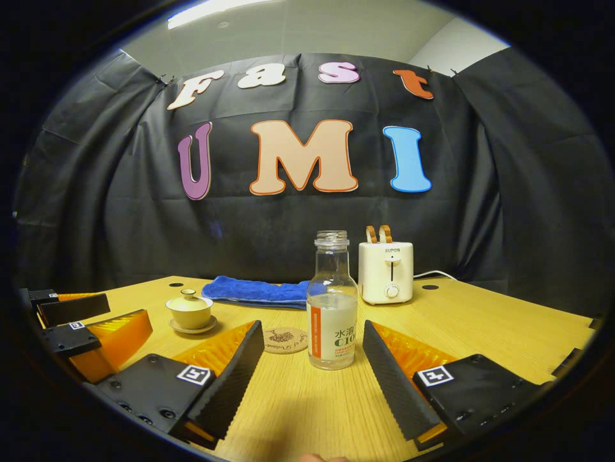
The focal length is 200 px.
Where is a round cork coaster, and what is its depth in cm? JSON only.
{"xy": [287, 339], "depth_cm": 29.9}
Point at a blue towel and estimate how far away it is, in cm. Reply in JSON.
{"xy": [244, 292], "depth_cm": 46.1}
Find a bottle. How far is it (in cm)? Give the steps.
Position in the image: (332, 286)
Edge pixels: (307, 300), (357, 300)
Size in the image = 357 - 307 = 50 px
Real size ≈ 5.7 cm
Distance from the camera = focal length × real size / size in the image = 200 × 5.7 / 50 = 22.8 cm
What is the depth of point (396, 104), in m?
0.62
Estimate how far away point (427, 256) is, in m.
0.65
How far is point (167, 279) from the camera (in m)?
0.63
